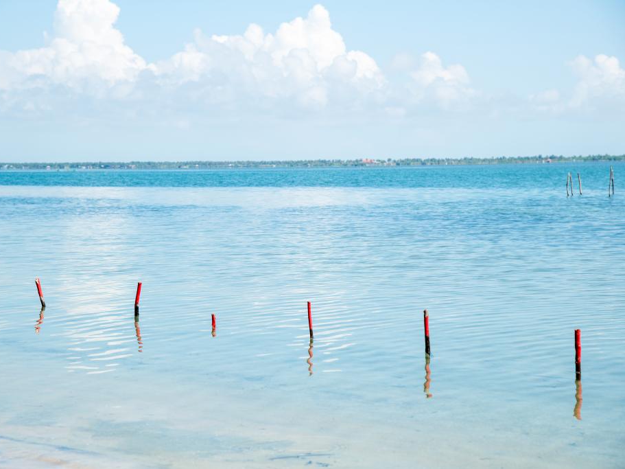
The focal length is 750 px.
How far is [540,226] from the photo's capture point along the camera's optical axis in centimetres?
6486

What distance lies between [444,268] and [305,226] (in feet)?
94.9

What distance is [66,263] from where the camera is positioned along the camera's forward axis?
43.0 metres

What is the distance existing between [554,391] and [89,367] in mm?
12855

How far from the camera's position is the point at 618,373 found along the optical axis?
817 inches

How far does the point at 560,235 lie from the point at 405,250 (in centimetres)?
1541

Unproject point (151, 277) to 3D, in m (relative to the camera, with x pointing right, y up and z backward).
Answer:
(-8.01, -2.16, -37.25)

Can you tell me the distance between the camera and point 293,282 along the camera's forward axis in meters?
35.7

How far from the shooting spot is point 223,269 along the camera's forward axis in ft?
132

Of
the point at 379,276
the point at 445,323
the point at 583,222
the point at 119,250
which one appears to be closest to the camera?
the point at 445,323

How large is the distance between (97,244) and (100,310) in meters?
25.4

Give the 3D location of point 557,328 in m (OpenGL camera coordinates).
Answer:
(8.33, -3.20, -25.66)

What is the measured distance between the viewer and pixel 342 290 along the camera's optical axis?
3350 cm

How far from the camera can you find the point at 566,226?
2506 inches

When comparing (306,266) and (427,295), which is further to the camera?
(306,266)

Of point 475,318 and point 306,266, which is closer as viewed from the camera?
point 475,318

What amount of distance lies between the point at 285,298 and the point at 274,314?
3.13 meters

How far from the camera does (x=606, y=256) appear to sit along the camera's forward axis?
44081 mm

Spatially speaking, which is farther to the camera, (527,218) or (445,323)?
(527,218)

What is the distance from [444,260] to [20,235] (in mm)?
34096

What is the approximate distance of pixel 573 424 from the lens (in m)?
17.3

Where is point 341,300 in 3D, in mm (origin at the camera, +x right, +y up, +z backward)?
(1189, -2722, -31000)

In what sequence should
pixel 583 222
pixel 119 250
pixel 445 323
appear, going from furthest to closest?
pixel 583 222 → pixel 119 250 → pixel 445 323
